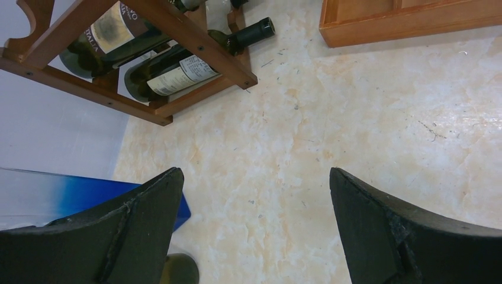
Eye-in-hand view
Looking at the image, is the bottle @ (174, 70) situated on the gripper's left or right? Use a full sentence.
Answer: To center on the bottle @ (174, 70), the arm must translate left.
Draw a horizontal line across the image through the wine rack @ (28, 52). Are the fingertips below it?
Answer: Yes.
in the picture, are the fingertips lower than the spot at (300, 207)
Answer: No.
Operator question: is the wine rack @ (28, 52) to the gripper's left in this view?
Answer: Yes
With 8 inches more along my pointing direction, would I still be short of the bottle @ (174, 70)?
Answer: Yes
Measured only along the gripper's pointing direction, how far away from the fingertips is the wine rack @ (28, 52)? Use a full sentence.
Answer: The remaining forward travel before the fingers are even with the wine rack @ (28, 52) is 8.0 inches.
